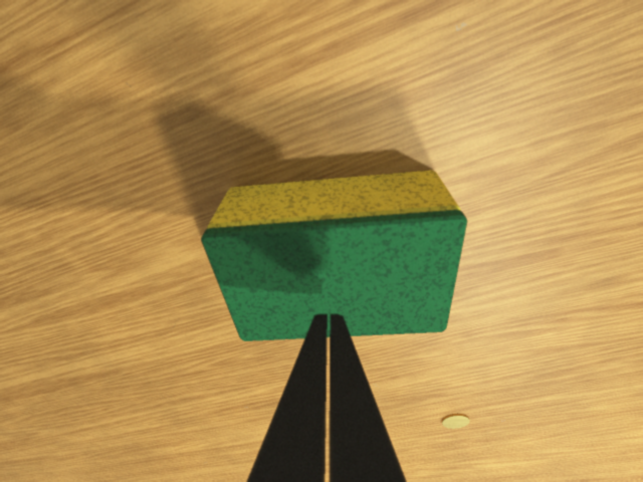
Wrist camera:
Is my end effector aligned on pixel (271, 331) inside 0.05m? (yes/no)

Yes.

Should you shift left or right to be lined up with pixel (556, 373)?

Right.

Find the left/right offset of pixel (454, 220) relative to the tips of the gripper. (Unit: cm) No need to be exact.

4cm right.

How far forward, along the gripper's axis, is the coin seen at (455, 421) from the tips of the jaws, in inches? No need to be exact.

2in.

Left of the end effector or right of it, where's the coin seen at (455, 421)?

Right.

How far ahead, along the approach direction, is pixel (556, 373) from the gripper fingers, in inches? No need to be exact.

2in.

